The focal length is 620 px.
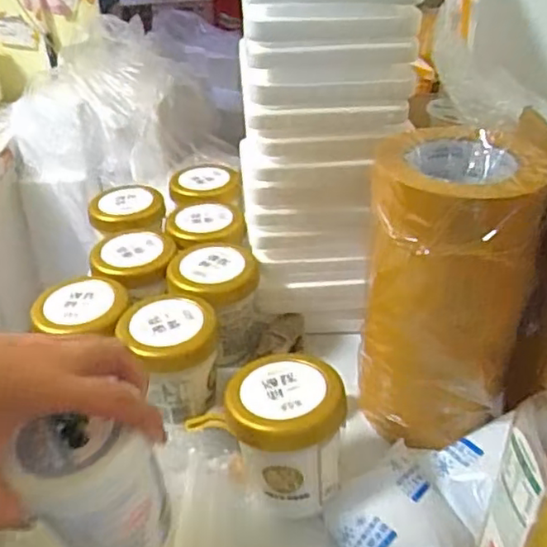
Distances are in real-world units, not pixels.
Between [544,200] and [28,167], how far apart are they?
118.4cm

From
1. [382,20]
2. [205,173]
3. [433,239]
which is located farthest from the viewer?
[205,173]

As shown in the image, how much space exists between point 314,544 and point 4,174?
1.102m

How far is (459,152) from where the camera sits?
1.630 ft

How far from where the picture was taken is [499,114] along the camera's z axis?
524 mm

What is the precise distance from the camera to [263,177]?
0.568 meters

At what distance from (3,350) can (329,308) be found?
385mm

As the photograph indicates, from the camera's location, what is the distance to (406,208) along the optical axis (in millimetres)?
438

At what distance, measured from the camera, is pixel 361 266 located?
63.2 centimetres

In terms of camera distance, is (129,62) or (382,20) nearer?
(382,20)

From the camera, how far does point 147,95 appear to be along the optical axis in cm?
135.8

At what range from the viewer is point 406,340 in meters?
0.496

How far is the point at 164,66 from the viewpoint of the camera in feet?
4.615

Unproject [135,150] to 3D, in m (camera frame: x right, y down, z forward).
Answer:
(-0.305, -0.272, 1.351)

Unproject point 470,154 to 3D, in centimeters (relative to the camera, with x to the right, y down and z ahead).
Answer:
(15.5, -9.4, 49.1)

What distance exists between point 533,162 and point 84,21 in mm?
1357

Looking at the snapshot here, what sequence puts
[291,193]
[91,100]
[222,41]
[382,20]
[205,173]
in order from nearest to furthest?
[382,20] → [291,193] → [205,173] → [91,100] → [222,41]

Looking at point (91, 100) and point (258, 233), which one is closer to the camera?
point (258, 233)

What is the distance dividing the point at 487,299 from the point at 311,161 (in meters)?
0.203

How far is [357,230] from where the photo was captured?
2.011ft

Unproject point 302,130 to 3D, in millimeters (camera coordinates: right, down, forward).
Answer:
(25, -128, 551)

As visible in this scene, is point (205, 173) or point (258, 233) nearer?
point (258, 233)

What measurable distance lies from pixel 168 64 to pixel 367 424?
1.096 metres
